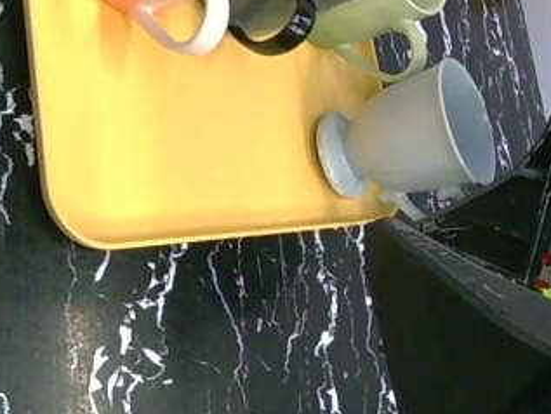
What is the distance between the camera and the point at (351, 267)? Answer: Roughly 19.7 in from the viewpoint.
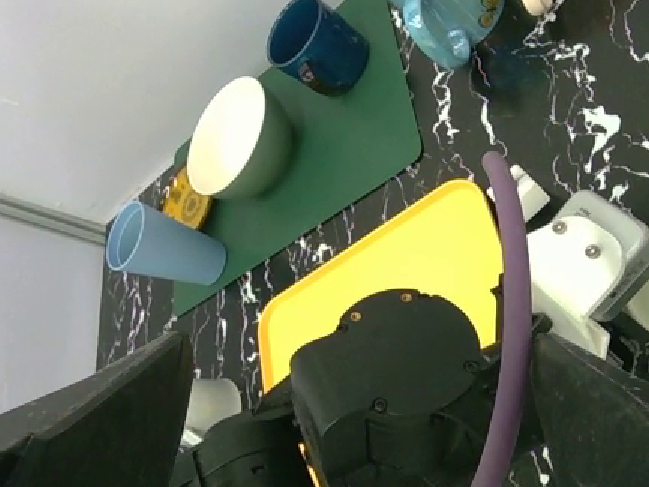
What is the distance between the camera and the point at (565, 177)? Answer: Roughly 18.2 in from the viewpoint.
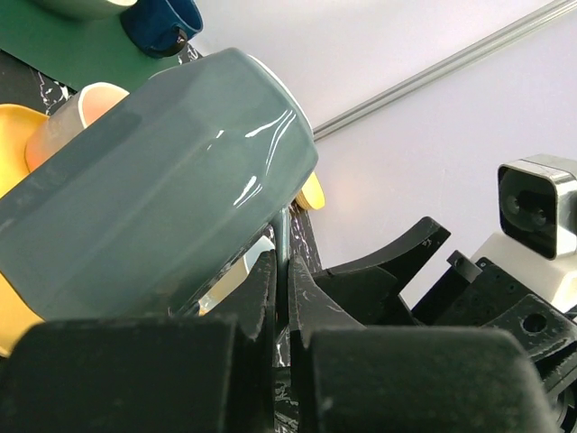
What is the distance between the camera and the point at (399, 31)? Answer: Roughly 30.1 in from the viewpoint.
